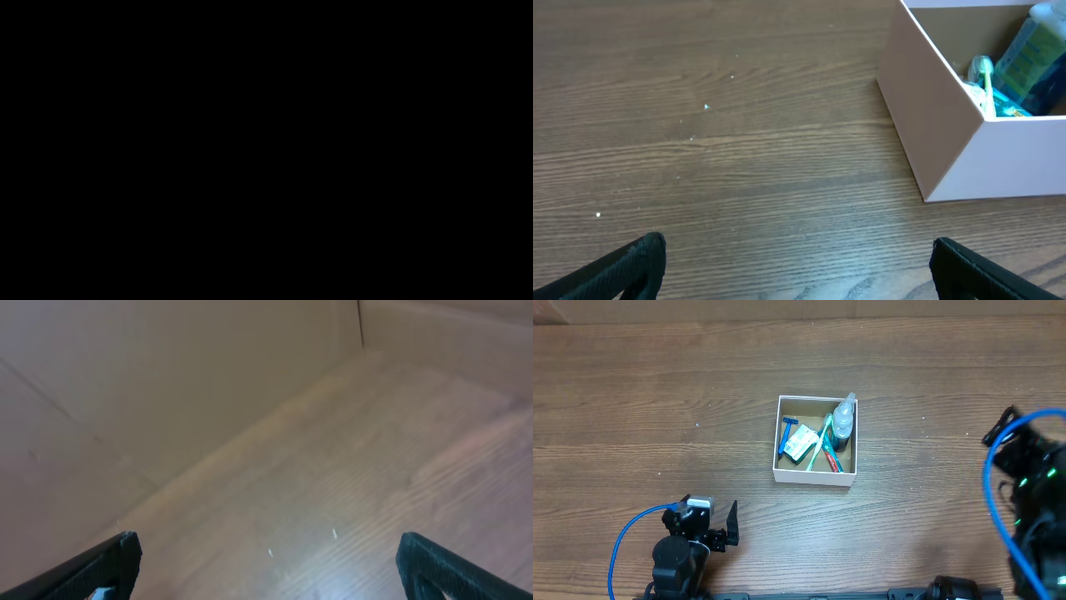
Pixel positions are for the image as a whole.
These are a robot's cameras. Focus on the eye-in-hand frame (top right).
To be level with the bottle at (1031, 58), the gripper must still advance 21.5 cm.
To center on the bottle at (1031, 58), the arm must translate right.
